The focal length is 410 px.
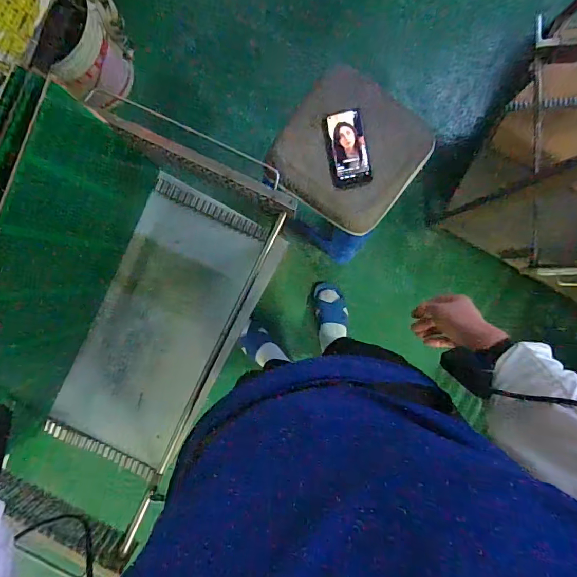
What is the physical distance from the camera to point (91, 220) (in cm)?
80.2

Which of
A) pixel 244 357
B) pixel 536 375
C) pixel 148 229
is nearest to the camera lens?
pixel 536 375

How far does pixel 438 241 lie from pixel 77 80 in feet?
3.88

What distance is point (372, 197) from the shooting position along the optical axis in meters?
0.91

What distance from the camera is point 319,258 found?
1.33m

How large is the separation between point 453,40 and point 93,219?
1270mm

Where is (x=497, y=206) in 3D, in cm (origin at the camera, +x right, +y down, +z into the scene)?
(61.5, -24.2, 123.0)

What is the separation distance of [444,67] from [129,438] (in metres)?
1.46

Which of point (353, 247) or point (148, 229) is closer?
point (148, 229)

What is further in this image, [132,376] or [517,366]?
[132,376]

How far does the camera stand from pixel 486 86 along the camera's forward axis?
4.409 feet

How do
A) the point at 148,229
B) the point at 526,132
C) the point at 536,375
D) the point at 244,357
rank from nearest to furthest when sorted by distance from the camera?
the point at 536,375, the point at 148,229, the point at 526,132, the point at 244,357

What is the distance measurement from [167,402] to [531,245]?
3.598 ft

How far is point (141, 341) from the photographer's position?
0.87 meters

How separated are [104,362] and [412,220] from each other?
1.06 m

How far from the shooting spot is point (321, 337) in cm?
133.5

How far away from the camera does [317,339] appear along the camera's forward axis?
1.34 metres

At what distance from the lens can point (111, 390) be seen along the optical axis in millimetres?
869

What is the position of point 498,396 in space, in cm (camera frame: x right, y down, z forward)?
(21.8, 11.3, 43.5)

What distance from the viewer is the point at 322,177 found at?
912mm

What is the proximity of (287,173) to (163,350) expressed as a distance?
0.49 metres

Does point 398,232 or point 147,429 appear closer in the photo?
point 147,429

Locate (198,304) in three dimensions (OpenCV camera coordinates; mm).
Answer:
(-198, 36, 879)
